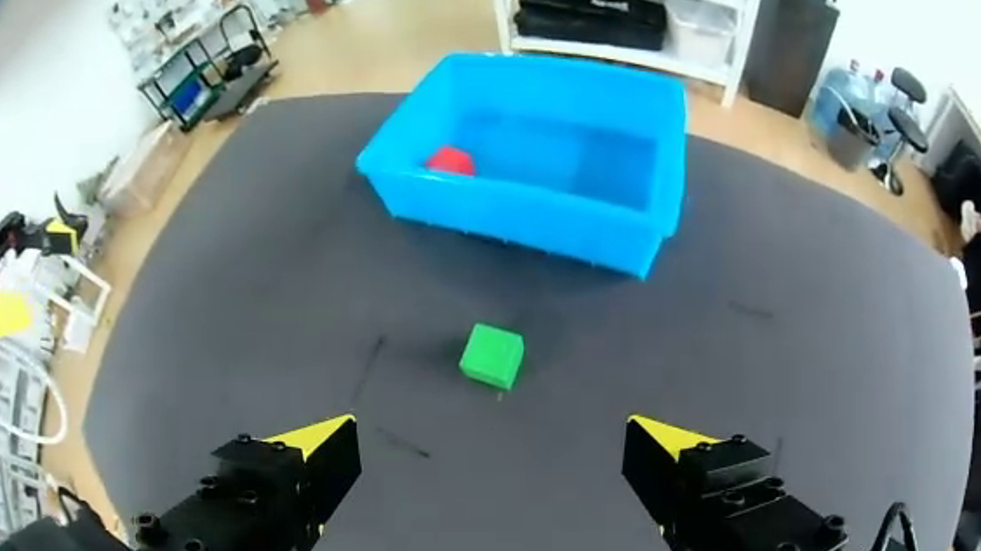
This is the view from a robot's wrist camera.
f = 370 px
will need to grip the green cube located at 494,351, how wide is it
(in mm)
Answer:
32mm
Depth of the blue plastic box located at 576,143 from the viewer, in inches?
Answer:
12.6in
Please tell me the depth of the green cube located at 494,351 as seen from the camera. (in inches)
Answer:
8.6in
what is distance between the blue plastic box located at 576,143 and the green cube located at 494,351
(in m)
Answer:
0.216m
